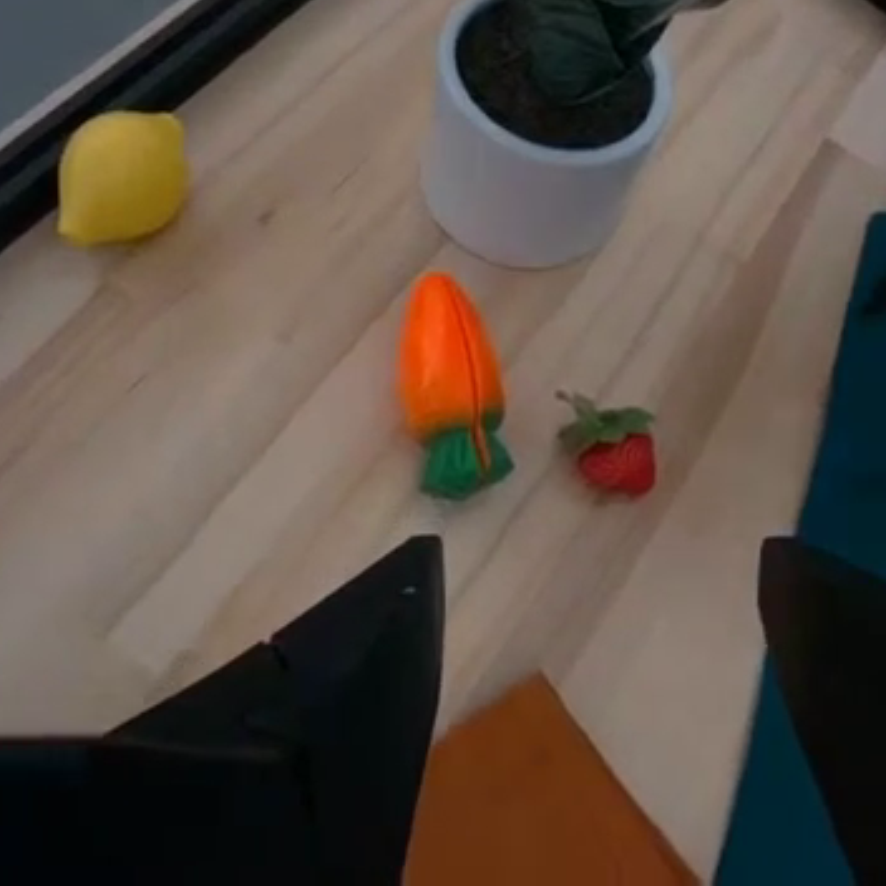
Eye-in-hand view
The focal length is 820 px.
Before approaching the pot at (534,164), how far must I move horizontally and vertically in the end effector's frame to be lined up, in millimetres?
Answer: left by 10 mm / up by 49 mm
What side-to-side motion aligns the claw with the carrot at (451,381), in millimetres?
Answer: left by 40 mm
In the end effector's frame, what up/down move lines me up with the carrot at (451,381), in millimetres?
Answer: down by 27 mm
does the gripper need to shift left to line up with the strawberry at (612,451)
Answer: no
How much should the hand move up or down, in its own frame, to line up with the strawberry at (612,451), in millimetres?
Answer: down by 58 mm
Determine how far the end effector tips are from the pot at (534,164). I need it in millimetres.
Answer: 229 mm
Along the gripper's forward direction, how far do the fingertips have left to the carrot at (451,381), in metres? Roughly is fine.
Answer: 0.20 m
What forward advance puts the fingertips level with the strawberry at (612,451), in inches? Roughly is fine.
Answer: 8 in
